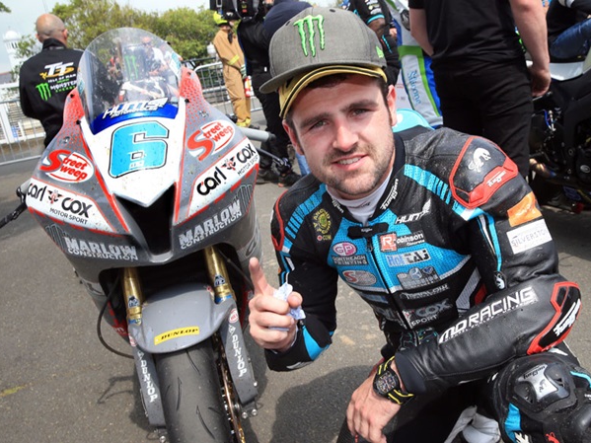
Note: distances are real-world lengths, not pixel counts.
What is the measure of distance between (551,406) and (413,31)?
281 cm

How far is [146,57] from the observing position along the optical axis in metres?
2.60

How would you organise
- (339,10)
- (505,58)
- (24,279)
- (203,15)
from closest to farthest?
(339,10), (505,58), (24,279), (203,15)

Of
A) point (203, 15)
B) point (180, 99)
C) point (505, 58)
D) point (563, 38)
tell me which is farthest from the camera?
point (203, 15)

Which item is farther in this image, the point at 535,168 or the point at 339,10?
the point at 535,168

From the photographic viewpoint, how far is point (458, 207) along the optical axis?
5.15ft

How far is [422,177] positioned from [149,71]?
58.8 inches

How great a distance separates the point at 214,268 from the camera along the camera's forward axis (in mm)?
2162

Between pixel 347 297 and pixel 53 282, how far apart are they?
264 cm

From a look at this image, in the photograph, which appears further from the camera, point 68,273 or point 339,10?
point 68,273

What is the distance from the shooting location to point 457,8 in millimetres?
3048

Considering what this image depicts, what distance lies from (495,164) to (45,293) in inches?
157

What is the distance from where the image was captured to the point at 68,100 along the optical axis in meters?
2.47

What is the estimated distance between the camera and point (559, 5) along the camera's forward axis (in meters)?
3.88

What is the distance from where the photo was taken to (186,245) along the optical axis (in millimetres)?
1965

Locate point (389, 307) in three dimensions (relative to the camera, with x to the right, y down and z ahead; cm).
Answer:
(32, 30, 190)

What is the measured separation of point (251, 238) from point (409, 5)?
78.5 inches

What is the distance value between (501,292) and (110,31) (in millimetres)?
2196

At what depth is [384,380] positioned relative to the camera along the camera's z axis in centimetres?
154

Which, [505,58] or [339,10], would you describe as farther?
[505,58]

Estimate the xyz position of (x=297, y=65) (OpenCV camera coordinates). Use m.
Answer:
(0.01, -0.45, 1.58)

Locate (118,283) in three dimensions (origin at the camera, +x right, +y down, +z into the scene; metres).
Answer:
(-0.73, 0.26, 2.26)

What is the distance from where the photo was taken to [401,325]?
1937mm
